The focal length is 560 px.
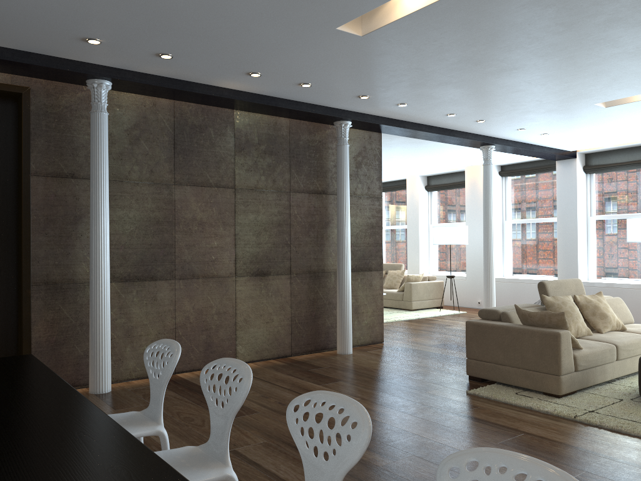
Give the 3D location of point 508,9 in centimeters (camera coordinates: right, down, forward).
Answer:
(133, -163, 393)

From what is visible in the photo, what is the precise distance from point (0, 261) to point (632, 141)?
9093 millimetres

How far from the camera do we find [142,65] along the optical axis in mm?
5055

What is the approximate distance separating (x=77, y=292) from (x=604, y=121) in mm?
6898

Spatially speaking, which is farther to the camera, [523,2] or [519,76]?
[519,76]

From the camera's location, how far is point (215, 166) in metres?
6.18

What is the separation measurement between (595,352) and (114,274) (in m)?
4.62

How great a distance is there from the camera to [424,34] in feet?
14.3

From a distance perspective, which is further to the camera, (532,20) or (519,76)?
(519,76)

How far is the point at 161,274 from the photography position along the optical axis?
578cm

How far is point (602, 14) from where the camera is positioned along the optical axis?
403 cm

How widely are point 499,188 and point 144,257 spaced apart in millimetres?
8181

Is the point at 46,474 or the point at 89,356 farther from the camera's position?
the point at 89,356

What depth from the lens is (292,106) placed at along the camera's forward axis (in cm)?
629

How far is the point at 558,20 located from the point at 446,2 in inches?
38.0

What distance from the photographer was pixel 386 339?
7928 mm

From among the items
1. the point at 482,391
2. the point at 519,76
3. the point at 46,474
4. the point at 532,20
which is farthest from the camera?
the point at 519,76

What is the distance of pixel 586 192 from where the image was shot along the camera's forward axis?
1017 cm

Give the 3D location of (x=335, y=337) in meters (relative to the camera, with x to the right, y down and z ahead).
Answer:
(0.19, 1.25, 7.15)

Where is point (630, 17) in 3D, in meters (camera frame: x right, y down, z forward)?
(2.27, -1.64, 4.08)

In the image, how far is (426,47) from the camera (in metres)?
4.67

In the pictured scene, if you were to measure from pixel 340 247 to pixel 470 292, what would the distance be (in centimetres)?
587

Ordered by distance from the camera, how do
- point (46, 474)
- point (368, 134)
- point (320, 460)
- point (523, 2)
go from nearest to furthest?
point (46, 474)
point (320, 460)
point (523, 2)
point (368, 134)
